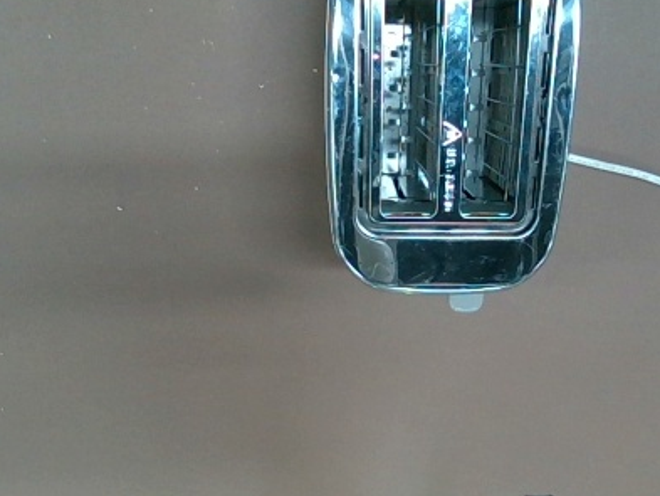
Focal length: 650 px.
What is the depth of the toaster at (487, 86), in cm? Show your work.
Actual span ≈ 15.4 cm
Endpoints: (327, 94), (575, 83)
Span in pixels = √((575 - 327)² + (94 - 83)²) = 248 px
Depth = focal length · actual span / span in pixels = 650 · 15.4 / 248 = 40.4 cm
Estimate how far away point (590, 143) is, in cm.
58.7
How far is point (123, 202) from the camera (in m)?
0.589
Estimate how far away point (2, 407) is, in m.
0.646
